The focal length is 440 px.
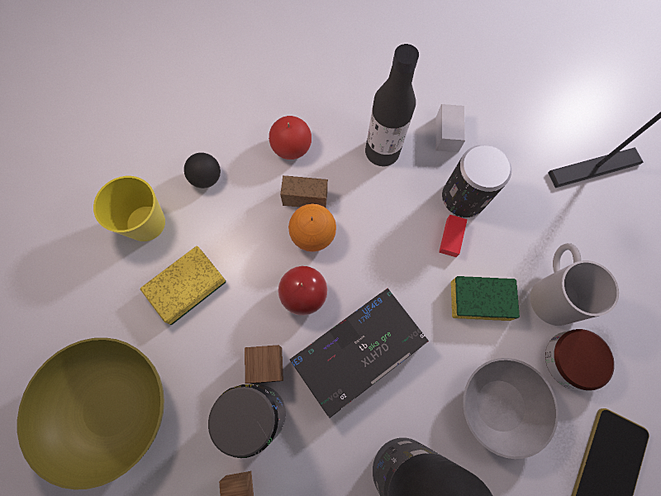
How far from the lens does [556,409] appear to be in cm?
60.0

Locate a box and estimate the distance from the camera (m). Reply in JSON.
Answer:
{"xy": [303, 191], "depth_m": 0.683}

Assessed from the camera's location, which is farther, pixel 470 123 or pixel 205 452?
pixel 470 123

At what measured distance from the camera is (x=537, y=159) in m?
0.76

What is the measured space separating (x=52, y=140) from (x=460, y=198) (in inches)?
26.98

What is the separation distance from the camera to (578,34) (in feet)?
2.75

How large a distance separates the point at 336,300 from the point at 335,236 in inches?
4.12

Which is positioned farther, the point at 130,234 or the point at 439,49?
the point at 439,49

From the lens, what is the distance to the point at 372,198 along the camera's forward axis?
28.79 inches

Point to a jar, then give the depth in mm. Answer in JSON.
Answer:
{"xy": [246, 420], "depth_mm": 500}

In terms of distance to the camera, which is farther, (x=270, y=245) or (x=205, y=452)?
(x=270, y=245)

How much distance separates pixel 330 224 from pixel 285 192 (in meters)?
0.09

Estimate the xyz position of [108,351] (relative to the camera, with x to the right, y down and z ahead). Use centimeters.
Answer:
(-31.4, 14.7, 62.6)

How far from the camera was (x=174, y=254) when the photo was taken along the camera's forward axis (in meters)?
0.70

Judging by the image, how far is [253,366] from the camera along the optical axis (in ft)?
1.98

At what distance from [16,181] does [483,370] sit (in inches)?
31.32

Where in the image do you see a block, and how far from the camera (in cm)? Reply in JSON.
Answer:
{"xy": [453, 236], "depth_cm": 69.3}

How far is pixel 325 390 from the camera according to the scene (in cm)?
60.3

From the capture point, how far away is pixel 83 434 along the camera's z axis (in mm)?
612

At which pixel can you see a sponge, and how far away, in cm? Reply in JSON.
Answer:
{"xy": [484, 298], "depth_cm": 65.1}

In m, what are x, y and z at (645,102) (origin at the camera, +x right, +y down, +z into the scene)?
(0.567, -0.261, 0.796)
